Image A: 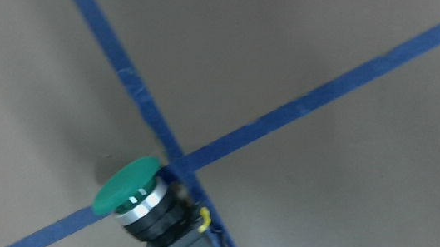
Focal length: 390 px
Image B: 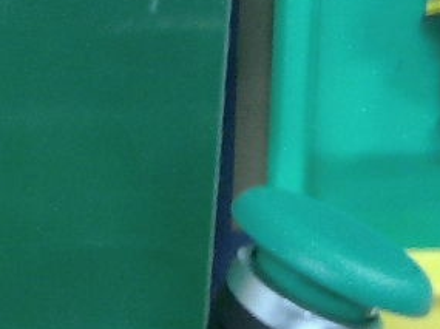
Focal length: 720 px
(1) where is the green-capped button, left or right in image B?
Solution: Right.
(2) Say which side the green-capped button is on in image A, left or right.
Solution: Left.
